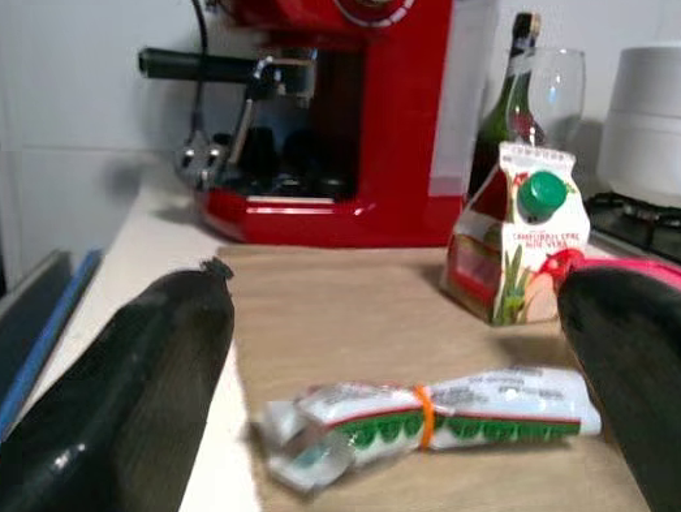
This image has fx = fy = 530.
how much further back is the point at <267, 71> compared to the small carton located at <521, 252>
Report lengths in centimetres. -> 10.1 centimeters
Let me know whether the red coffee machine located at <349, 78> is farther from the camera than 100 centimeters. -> no
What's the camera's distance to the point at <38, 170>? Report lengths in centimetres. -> 60.3 centimeters
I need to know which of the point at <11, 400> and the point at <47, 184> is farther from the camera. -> the point at <47, 184>
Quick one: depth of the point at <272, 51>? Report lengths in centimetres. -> 48.4 centimeters
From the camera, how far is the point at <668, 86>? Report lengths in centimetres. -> 54.7 centimeters
